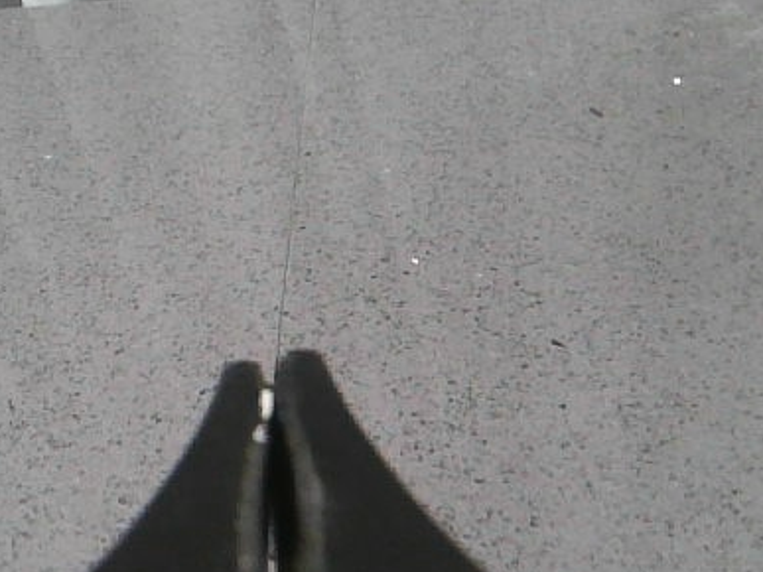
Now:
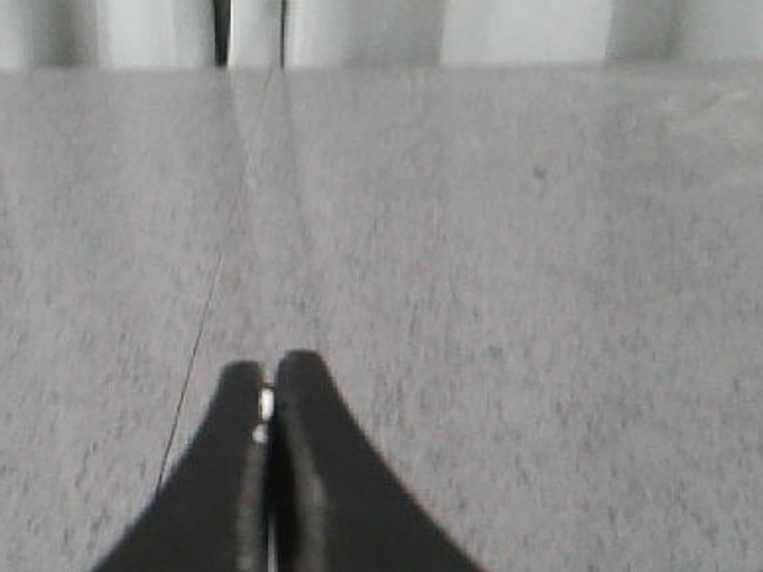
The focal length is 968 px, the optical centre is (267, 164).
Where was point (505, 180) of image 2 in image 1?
[561, 121]
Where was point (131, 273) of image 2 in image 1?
[207, 266]
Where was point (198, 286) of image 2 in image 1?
[272, 279]
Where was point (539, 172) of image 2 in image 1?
[595, 108]
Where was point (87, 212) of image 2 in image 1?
[157, 191]
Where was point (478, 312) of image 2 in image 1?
[540, 295]
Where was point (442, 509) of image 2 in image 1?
[517, 529]
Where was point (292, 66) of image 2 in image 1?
out of view
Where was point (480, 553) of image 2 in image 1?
out of view
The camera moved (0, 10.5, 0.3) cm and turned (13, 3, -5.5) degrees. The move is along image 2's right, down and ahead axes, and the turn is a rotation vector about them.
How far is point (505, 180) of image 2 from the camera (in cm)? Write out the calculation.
Match in image 1: (561, 121)
Lens distortion: small
With the camera's turn undone = (561, 121) rotated by (-13, -3, 5.5) degrees = (503, 368)
Disparity in y = 368 − 180 = 188 px
Pixels from centre = 368 − 164 = 204 px
Depth = (focal length × move down − pixels from centre × move ahead) ÷ disparity = (968 × 10.5 − 204 × 0.3) ÷ 188 = (10164 − 61.2) ÷ 188 = 10102.8 ÷ 188 = 53.7 cm
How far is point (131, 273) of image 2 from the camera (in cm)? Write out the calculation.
Match in image 1: (207, 266)
Lens distortion: small
With the camera's turn undone = (207, 266) rotated by (-13, -3, 5.5) degrees = (130, 489)
Disparity in y = 489 − 273 = 216 px
Pixels from centre = 489 − 164 = 325 px
Depth = (focal length × move down − pixels from centre × move ahead) ÷ disparity = (968 × 10.5 − 325 × 0.3) ÷ 216 = (10164 − 97.5) ÷ 216 = 10066.5 ÷ 216 = 46.6 cm
